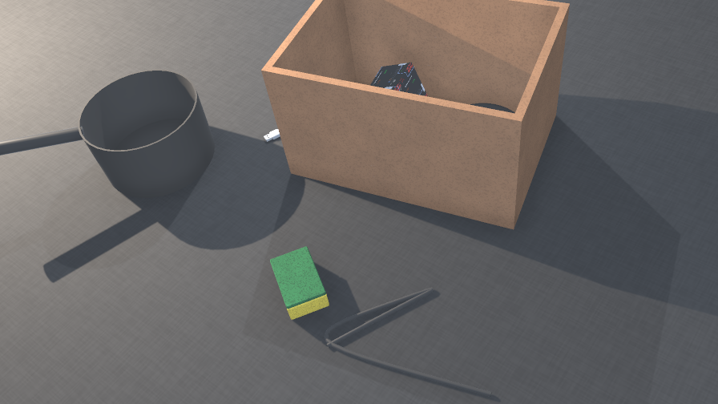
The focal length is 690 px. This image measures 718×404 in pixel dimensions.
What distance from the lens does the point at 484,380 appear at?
0.888m

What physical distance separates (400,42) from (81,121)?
550 millimetres

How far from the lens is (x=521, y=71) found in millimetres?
1128

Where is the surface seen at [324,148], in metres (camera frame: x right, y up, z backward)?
(-0.053, 0.083, -1.079)

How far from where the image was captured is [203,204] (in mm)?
1146

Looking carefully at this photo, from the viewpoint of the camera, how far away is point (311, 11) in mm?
1083

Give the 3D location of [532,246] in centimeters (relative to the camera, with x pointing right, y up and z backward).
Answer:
(25.3, -6.5, -101.2)

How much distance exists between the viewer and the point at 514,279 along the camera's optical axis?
0.980 meters

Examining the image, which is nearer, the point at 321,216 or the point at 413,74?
the point at 321,216

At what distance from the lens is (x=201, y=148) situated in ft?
3.844

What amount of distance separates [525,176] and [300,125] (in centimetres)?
34.4

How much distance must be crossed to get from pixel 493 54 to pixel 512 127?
0.282 meters

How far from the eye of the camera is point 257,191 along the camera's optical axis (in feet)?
3.778

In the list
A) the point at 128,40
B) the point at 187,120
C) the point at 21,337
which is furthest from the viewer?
the point at 128,40

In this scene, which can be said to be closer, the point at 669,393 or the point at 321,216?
the point at 669,393

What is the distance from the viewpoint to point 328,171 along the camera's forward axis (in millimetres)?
1119

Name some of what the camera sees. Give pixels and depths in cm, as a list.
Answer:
- pot [135, 125]: 127.8 cm
- sponge [299, 283]: 97.7 cm

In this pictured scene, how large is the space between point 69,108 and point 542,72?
3.004 feet
